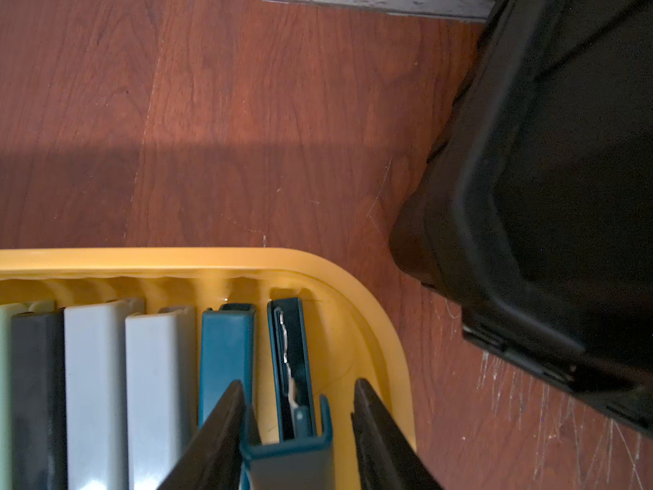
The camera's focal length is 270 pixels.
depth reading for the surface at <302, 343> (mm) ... 146
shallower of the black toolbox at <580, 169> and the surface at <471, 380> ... black toolbox at <580, 169>
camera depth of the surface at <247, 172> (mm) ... 180
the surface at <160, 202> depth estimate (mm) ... 175
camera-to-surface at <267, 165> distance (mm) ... 182
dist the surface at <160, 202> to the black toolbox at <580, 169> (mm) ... 200
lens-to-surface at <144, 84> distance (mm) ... 181
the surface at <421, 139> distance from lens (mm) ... 189
